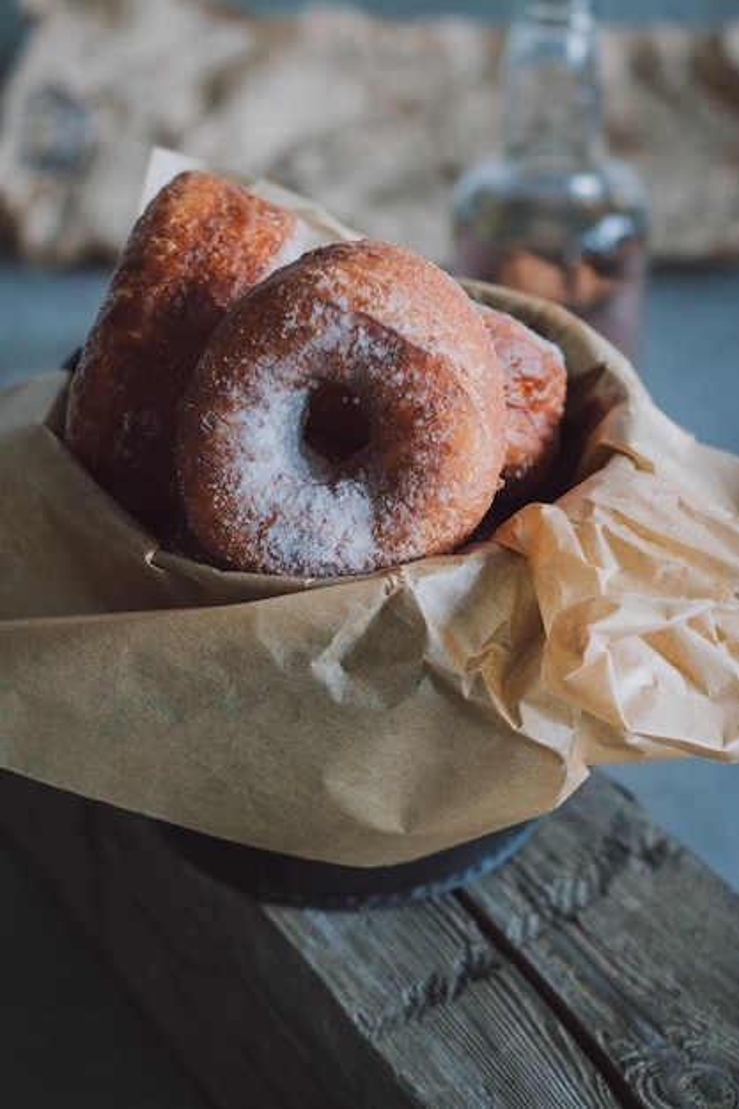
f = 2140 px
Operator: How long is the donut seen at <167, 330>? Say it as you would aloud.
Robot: eighty millimetres
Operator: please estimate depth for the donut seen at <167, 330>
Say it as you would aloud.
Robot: five hundred twenty-two millimetres
